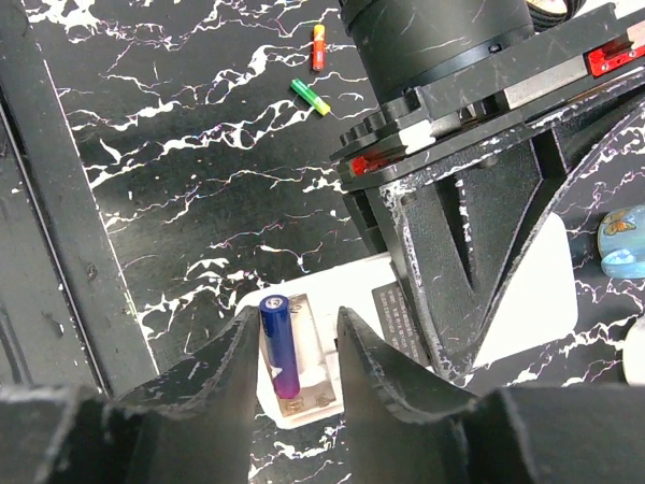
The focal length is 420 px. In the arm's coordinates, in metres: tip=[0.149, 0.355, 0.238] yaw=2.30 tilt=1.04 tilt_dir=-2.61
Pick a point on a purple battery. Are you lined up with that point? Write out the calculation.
Purple battery: at (275, 312)
Spot straight below the gripper: (296, 317)
Error right in the image: about -0.010 m
Error up in the image: about 0.002 m
Image right, in the arm's axes = (cos(yaw), sin(yaw)) = (cos(2.30), sin(2.30)) = (-0.666, 0.746)
Image up, in the arm's axes = (-sin(yaw), cos(yaw)) = (-0.746, -0.666)
Move = error right * image right + error up * image up = -0.010 * (-0.666, 0.746) + 0.002 * (-0.746, -0.666) = (0.005, -0.009) m
Goal = tip + move = (0.149, 0.355) + (0.005, -0.009) = (0.154, 0.346) m
Distance to move = sqrt(0.005^2 + (-0.009)^2) = 0.010 m
Lined up (within 0.02 m)? 0.010 < 0.02, so yes
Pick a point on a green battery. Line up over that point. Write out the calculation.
Green battery: at (309, 96)
Spot straight below the gripper: (296, 317)
Error right in the image: about 0.077 m
Error up in the image: about 0.211 m
Image right, in the arm's axes = (cos(yaw), sin(yaw)) = (cos(2.30), sin(2.30)) = (-0.666, 0.746)
Image up, in the arm's axes = (-sin(yaw), cos(yaw)) = (-0.746, -0.666)
Move = error right * image right + error up * image up = 0.077 * (-0.666, 0.746) + 0.211 * (-0.746, -0.666) = (-0.209, -0.083) m
Goal = tip + move = (0.149, 0.355) + (-0.209, -0.083) = (-0.060, 0.272) m
Distance to move = sqrt((-0.209)^2 + (-0.083)^2) = 0.225 m
Already lined up (within 0.02 m)? 0.225 >= 0.02, so no
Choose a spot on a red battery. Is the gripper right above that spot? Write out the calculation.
Red battery: at (318, 31)
Spot straight below the gripper: (296, 317)
Error right in the image: about 0.088 m
Error up in the image: about 0.280 m
Image right, in the arm's axes = (cos(yaw), sin(yaw)) = (cos(2.30), sin(2.30)) = (-0.666, 0.746)
Image up, in the arm's axes = (-sin(yaw), cos(yaw)) = (-0.746, -0.666)
Move = error right * image right + error up * image up = 0.088 * (-0.666, 0.746) + 0.280 * (-0.746, -0.666) = (-0.267, -0.121) m
Goal = tip + move = (0.149, 0.355) + (-0.267, -0.121) = (-0.118, 0.234) m
Distance to move = sqrt((-0.267)^2 + (-0.121)^2) = 0.293 m
Lined up (within 0.02 m)? 0.293 >= 0.02, so no
